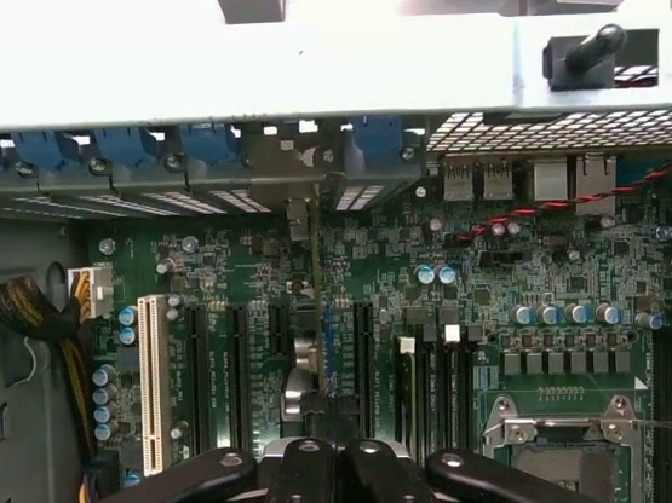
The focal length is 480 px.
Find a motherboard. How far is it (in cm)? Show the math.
Position in the image: (396, 327)
Endpoints: (97, 319), (654, 354)
Apparent span = sqrt((654 - 97)**2 + (354 - 319)**2) = 558 px
Actual span ~ 27.4 cm
Distance from the camera = focal length * actual span / apparent span = 480 * 27.4 / 558 = 23.6 cm
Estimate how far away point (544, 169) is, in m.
0.201
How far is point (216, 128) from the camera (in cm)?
11.3
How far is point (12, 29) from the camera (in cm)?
24.8
